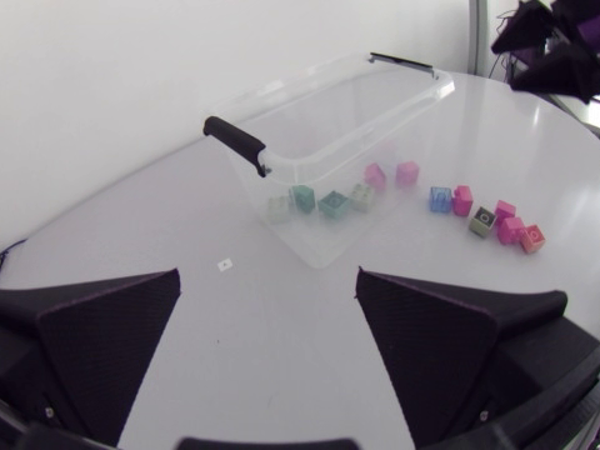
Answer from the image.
> Camera distance of the loose bricks located at (484, 219)?
33.6 cm
> Has the container located at (330, 119) got more than 86 cm of space between it and the camera? True or false?
false
> closer to camera: the spot at (275, 166) or the spot at (299, 246)?
the spot at (275, 166)
> How much is the distance from the loose bricks located at (484, 219) to the spot at (299, 246)?
26.1 cm
> Say how far the spot at (111, 19) is from the container located at (330, 119).
47.3 cm
> Which one is more in the foreground, the spot at (191, 135) or the spot at (139, 208)?
the spot at (139, 208)
> State how much farther from the camera the spot at (111, 19) is than the spot at (365, 133).
12.7 cm
